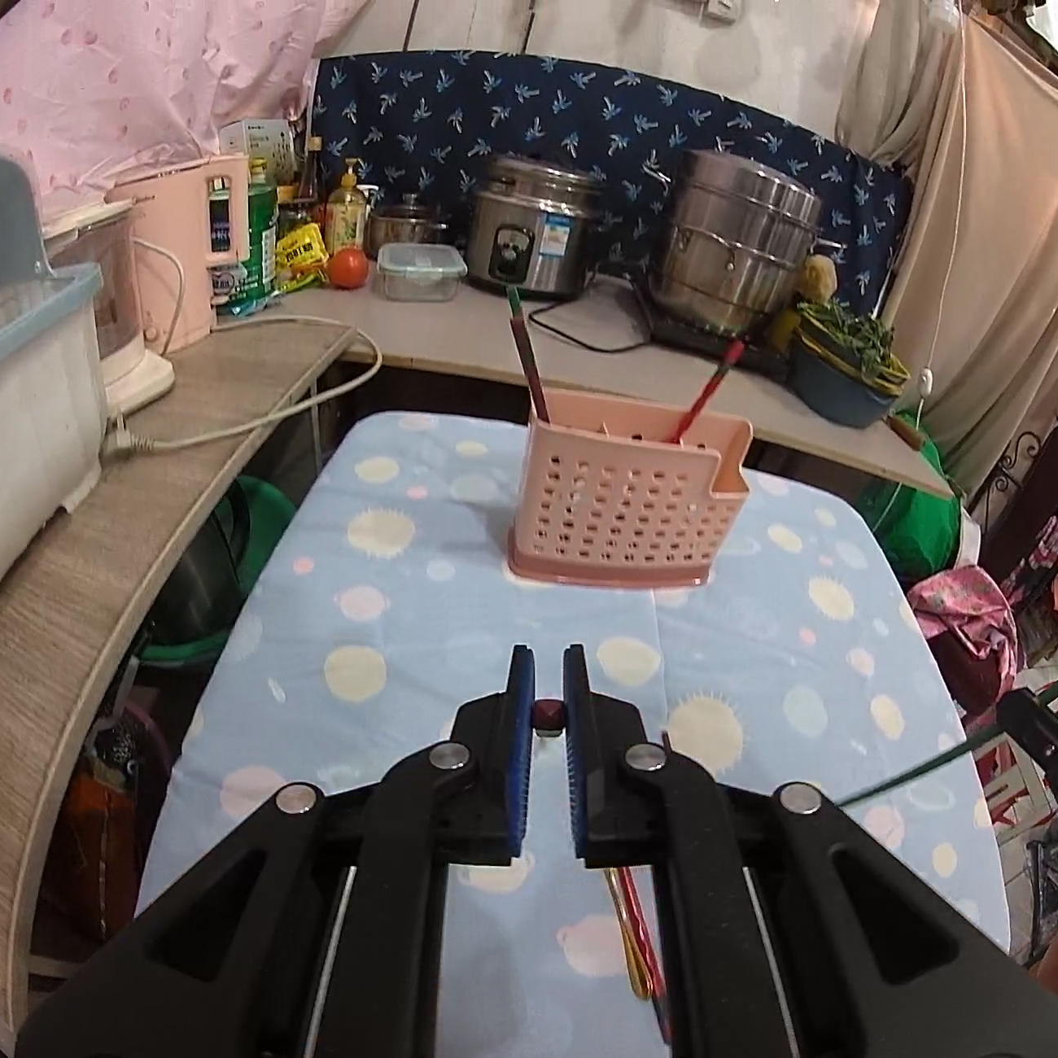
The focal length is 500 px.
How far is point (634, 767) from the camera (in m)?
0.071
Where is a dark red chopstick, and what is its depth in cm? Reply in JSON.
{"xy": [548, 714], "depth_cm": 11.3}
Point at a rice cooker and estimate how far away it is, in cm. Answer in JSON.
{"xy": [531, 228], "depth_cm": 73.2}
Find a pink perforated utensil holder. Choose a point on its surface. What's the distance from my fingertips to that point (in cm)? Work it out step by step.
Where the fingertips would meet: at (547, 659), depth ≈ 13.1 cm
Pink perforated utensil holder: at (620, 513), depth ≈ 37.3 cm
Forward = object depth - fingertip depth = 37.3 - 13.1 = 24.2 cm
Right of the fingertips ≈ 5.5 cm
Down from the fingertips ≈ -4.6 cm
Total distance = √(forward² + right² + down²) = √(24.2² + 5.5² + (-4.6)²) = 25.2 cm
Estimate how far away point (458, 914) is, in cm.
21.5
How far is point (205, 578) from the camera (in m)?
0.509
